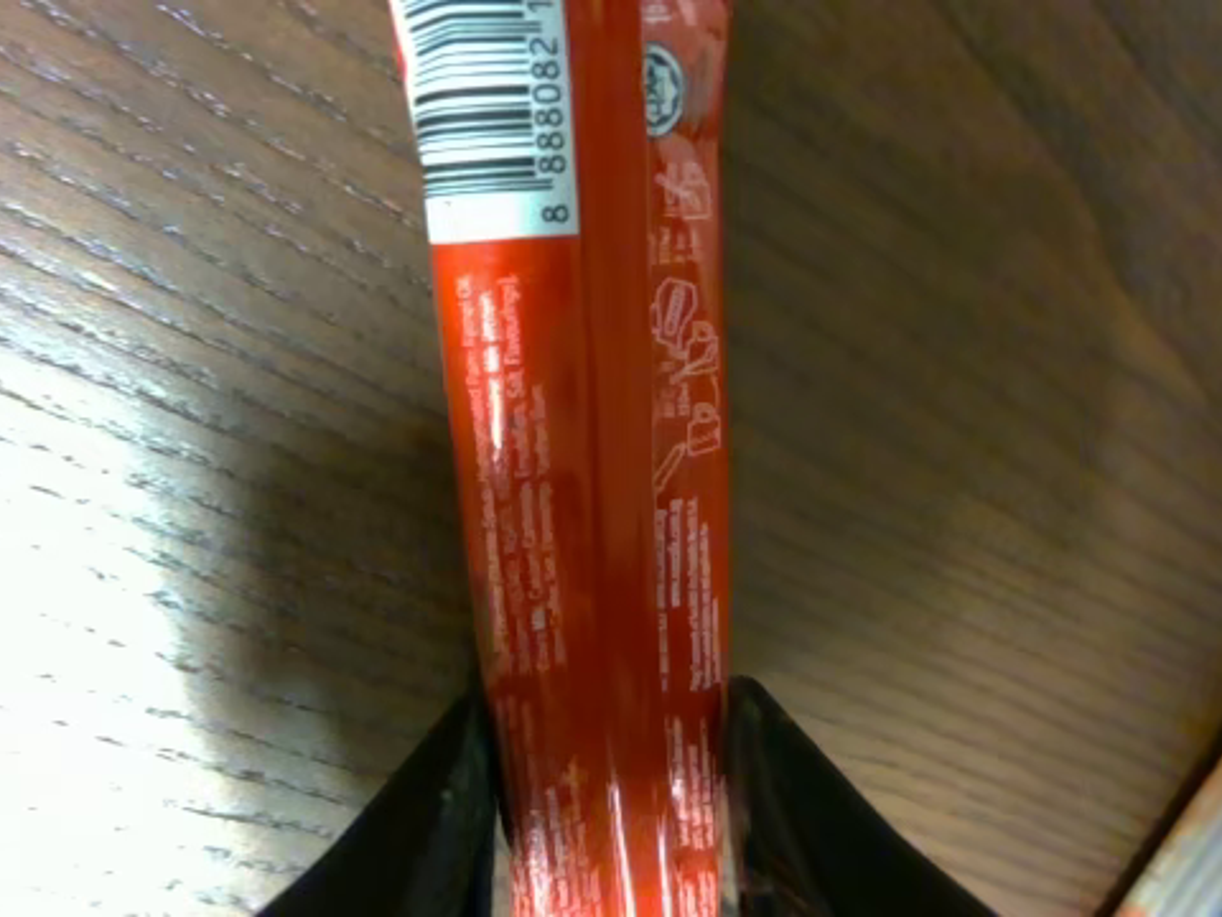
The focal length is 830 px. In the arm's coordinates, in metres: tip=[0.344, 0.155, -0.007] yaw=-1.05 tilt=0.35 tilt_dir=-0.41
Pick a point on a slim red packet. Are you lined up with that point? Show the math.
Slim red packet: pixel (558, 87)
Where the gripper would land: (581, 758)
Gap right in the image ≈ -0.005 m
Gap up in the image ≈ 0.070 m
Image right, in the arm's axes = (cos(yaw), sin(yaw)) = (cos(-1.05), sin(-1.05)) = (0.498, -0.867)
Image up, in the arm's axes = (-sin(yaw), cos(yaw)) = (0.867, 0.498)
Move = gap right · image right + gap up · image up = -0.005 · (0.498, -0.867) + 0.070 · (0.867, 0.498) = (0.058, 0.039) m
Goal = tip + move = (0.344, 0.155) + (0.058, 0.039) = (0.402, 0.194) m
Distance to move = √(0.058² + 0.039²) = 0.070 m
Lined up (within 0.02 m)? 0.070 ≥ 0.02, so no
